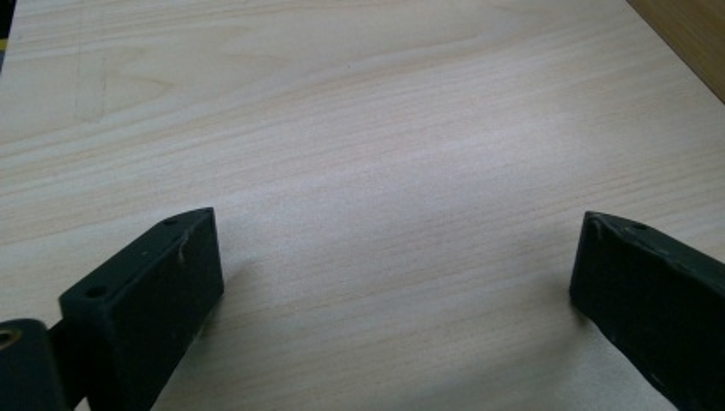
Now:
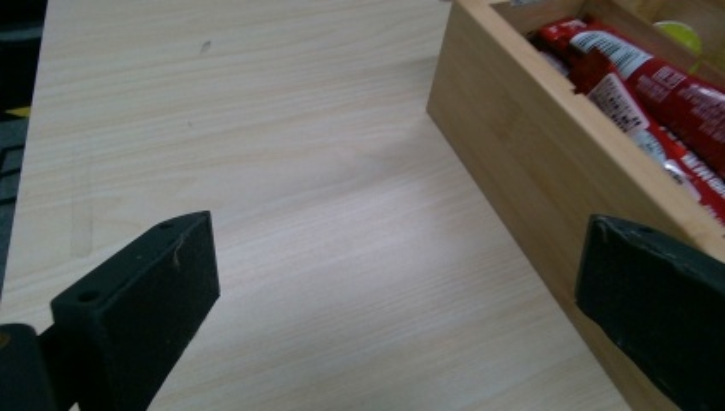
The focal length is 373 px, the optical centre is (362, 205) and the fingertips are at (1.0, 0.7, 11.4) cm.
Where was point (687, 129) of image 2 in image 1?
out of view
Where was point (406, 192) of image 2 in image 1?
[563, 57]
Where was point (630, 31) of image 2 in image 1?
out of view
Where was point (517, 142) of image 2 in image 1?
out of view
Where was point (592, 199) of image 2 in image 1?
out of view
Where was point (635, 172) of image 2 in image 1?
out of view
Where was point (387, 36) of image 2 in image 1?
out of view
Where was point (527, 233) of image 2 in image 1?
out of view
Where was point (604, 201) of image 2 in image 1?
out of view
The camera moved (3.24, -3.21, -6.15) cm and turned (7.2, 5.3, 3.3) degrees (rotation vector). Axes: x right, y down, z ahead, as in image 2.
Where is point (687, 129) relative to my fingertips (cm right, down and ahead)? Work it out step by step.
In image 1: out of view, so can't triangulate
Depth ≈ 13.8 cm
Right of the camera ≈ 12.2 cm
Down from the camera ≈ -2.9 cm
From the fingertips = (right, down, depth) - fingertips = (12.2, -2.9, 13.8) - (1.0, 0.7, 11.4) = (11.2, -3.6, 2.4) cm
Between the fingers? no
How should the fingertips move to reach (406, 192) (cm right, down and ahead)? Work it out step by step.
In image 1: (563, 57)
Lens distortion: small
Without the rotation = (563, 57) rotated by (-7.2, -5.3, -3.3) degrees = (507, 105)
Disparity in x = 507 - 406 = 101 px
Pixels from centre = 507 - 362 = 145 px
Depth = (focal length × move right - pixels from centre × move ahead) / disparity = (373 × 3.24 - 145 × (-6.15)) / 101 = (1208.52 - (-891.75)) / 101 = 2100.27 / 101 = 20.8 cm
Right of the camera = (x - centre x) × depth / focal length = (406 - 362) × 20.8 / 373 = 2.5 cm
Down from the camera = (y - centre y) × depth / focal length = (192 - 205) × 20.8 / 373 = -0.7 cm
From the fingertips = (right, down, depth) - fingertips = (2.5, -0.7, 20.8) - (1.0, 0.7, 11.4) = (1.5, -1.4, 9.4) cm
Between the fingers? no
